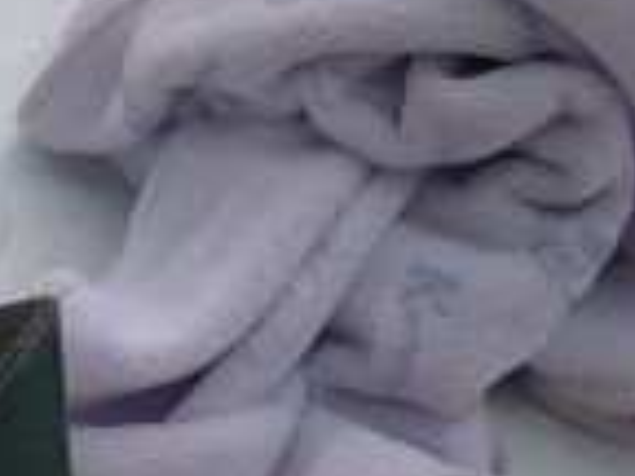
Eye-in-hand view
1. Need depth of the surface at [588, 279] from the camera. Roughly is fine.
18 cm
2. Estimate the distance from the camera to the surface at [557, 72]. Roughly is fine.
17 cm
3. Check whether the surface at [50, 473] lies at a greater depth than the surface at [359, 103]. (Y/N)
N
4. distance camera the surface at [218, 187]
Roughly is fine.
18 cm
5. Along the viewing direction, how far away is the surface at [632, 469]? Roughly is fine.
20 cm
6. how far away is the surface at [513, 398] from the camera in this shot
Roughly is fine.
21 cm
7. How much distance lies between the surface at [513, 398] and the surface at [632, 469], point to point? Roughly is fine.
3 cm
